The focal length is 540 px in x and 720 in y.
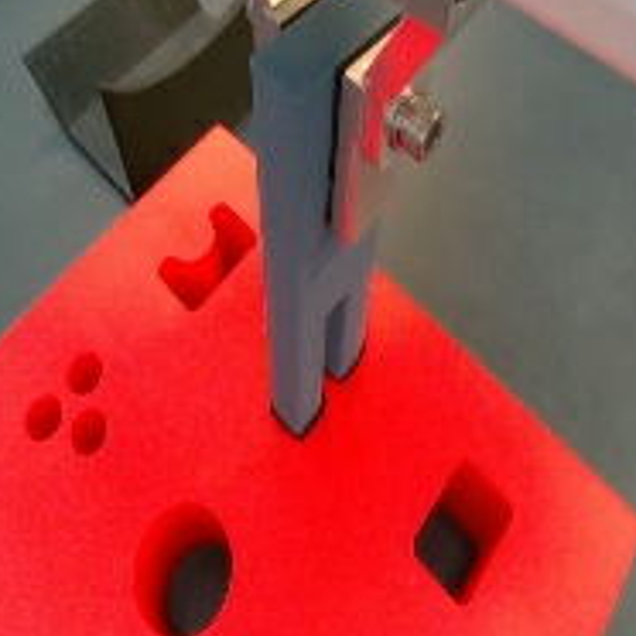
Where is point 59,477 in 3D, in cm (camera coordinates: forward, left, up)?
(20.2, 9.9, -4.6)

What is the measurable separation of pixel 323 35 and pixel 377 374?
0.415ft

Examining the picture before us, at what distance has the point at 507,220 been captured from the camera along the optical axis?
31.9 centimetres

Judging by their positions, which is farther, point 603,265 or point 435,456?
point 603,265

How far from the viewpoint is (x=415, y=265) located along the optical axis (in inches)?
12.00

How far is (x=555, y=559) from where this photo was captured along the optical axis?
0.197 m

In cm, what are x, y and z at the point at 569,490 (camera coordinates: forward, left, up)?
(20.6, -9.4, -4.9)

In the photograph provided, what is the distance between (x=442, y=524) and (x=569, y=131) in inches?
8.63

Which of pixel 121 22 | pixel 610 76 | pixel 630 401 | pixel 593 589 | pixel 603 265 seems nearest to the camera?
pixel 593 589

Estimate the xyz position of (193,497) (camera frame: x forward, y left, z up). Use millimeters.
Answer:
(201, 47, -50)

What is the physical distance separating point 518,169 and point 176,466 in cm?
24.8

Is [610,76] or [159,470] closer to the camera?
[159,470]

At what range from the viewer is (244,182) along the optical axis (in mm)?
260

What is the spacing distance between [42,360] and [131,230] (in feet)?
0.194

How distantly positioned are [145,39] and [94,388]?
208 millimetres

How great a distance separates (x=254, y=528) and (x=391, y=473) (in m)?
0.054

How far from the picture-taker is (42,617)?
183 mm

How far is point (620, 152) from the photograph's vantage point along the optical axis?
0.342m

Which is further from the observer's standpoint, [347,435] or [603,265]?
[603,265]

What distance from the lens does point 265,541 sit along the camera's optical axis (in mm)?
196

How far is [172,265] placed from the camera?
0.799 ft

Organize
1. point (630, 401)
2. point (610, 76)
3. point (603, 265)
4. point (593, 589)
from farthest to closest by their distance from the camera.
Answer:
point (610, 76)
point (603, 265)
point (630, 401)
point (593, 589)

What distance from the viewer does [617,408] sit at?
27.5 cm
